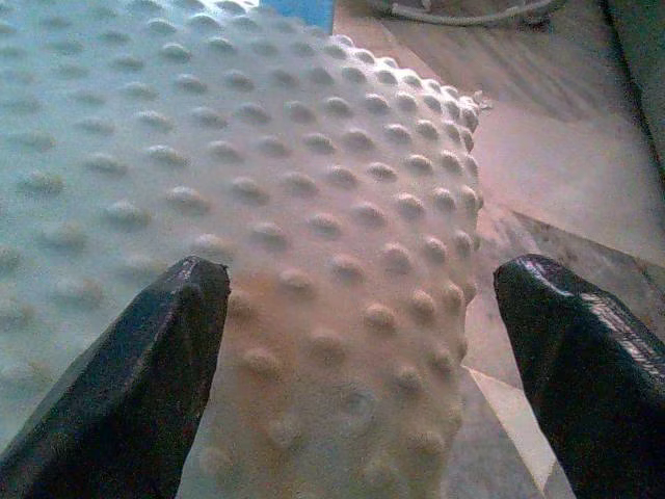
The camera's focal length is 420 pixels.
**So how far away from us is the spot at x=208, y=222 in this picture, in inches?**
5.0 in.

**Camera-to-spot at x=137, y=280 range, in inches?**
4.4 in.

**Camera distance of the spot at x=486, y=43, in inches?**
40.9 in.

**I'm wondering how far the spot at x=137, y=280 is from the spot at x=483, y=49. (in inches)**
43.7 in.

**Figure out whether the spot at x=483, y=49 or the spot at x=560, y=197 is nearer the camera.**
The spot at x=560, y=197.

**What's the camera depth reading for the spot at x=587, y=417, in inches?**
2.7 in.

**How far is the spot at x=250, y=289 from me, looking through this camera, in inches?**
4.7 in.

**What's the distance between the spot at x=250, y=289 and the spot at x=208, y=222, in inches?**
1.0 in.

